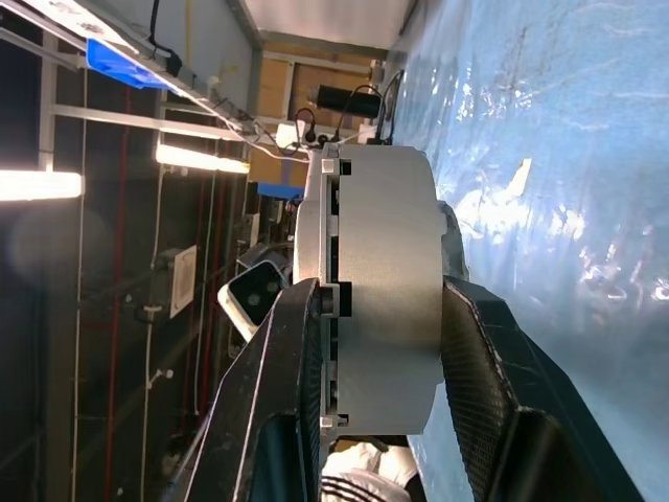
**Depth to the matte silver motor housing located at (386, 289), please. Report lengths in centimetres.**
Maybe 9.2 centimetres.

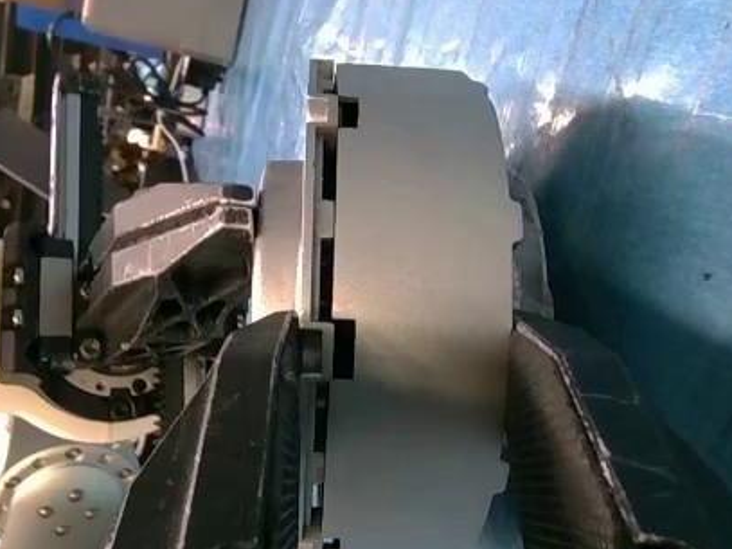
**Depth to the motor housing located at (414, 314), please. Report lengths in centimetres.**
Maybe 9.2 centimetres.

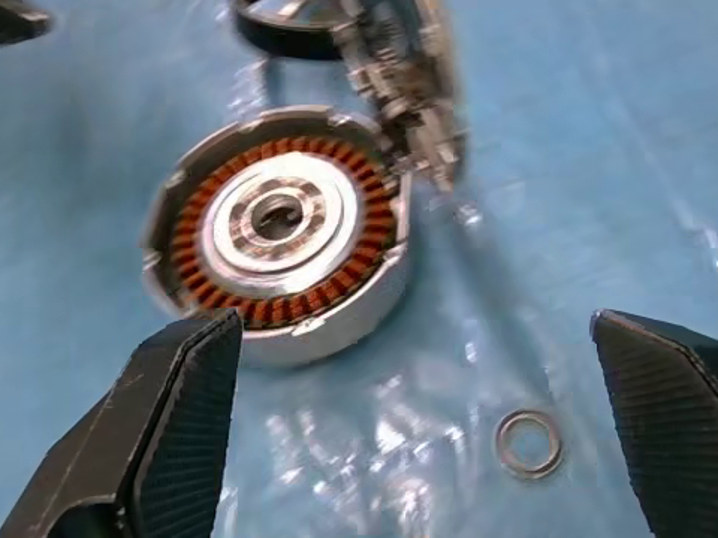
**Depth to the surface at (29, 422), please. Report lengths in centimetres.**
Maybe 20.2 centimetres.

